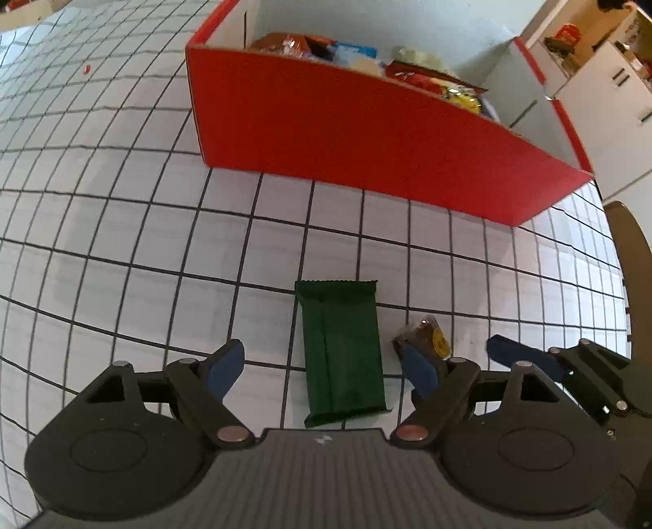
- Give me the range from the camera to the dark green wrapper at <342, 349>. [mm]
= 182
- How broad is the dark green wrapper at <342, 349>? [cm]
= 4.8
